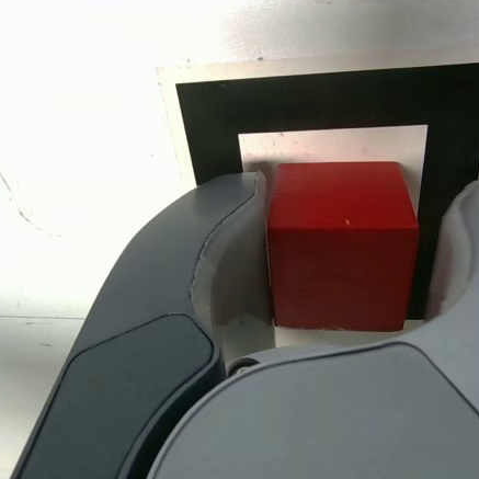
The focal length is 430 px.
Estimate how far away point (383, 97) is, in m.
0.13
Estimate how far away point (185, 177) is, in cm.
15.7
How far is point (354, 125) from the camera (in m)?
0.14
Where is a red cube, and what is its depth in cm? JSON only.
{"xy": [342, 240], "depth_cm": 11.5}
